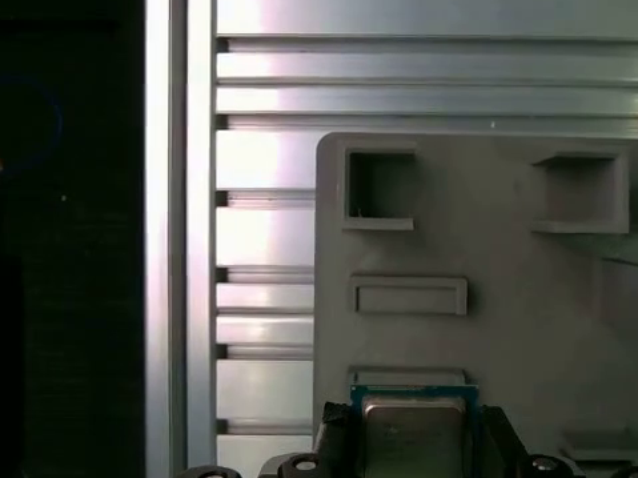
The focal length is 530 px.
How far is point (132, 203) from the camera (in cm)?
112.1
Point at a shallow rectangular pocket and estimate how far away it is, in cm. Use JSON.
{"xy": [408, 296], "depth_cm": 25.7}
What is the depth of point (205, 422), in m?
0.275
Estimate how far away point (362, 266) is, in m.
0.265
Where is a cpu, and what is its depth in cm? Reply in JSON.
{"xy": [413, 449], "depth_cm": 14.6}
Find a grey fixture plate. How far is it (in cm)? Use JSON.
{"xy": [517, 278], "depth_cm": 26.6}
